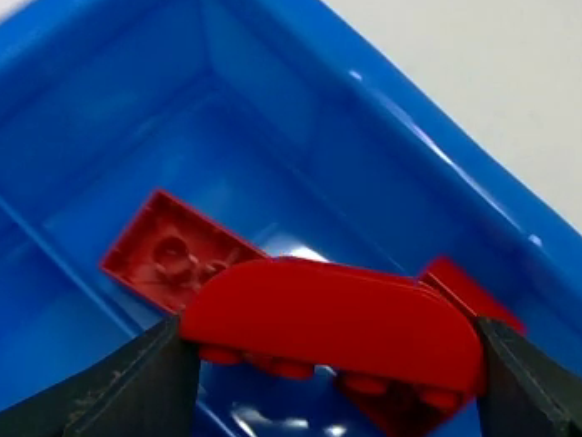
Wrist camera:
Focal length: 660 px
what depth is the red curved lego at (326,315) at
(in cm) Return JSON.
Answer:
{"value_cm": 12.6}
